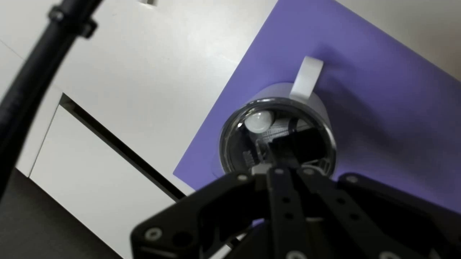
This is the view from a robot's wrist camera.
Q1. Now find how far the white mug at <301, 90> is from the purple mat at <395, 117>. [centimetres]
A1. 12.4

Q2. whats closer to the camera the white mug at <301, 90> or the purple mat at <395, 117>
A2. white mug

